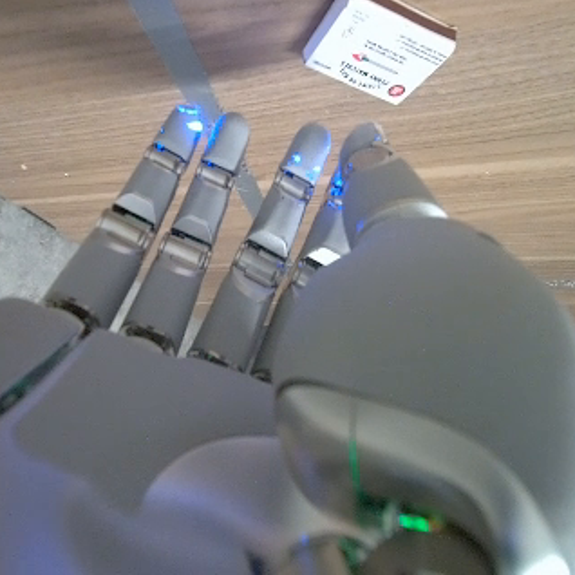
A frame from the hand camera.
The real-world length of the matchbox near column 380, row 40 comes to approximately six centimetres.
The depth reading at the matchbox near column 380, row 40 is seventeen centimetres.
